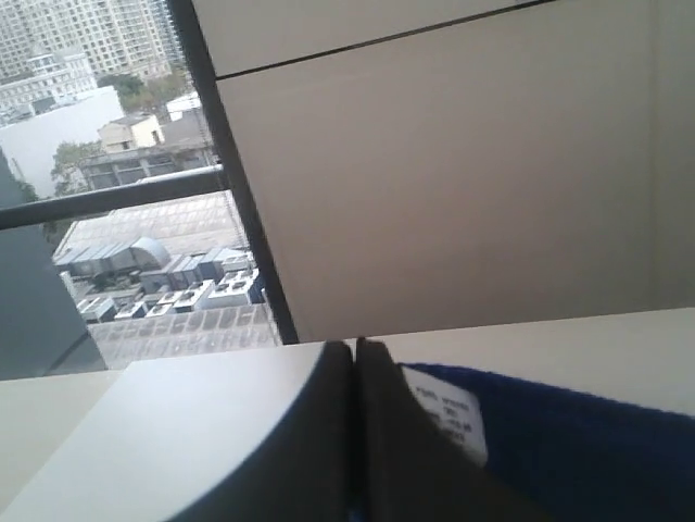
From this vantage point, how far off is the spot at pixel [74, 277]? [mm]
It's 1646 mm away.
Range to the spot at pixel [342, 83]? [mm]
That's 962 mm.
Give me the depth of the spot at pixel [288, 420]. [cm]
8.3 cm, roughly.
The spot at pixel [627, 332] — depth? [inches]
About 26.1 in.
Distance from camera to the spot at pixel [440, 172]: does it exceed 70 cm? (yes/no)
yes
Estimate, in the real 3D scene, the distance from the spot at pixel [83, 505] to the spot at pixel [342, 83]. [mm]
My estimate is 736 mm.
